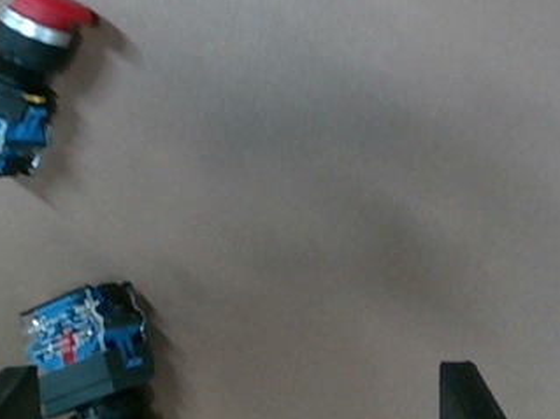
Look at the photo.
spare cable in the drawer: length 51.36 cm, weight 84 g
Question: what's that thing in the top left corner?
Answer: a push button switch

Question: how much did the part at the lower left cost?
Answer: can't tell from the photo

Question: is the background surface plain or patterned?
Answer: plain, no pattern

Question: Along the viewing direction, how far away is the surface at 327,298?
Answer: 0.250 metres.

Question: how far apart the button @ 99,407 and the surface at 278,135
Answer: 0.118 metres.

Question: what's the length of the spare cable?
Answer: The spare cable is 51.36 cm long.

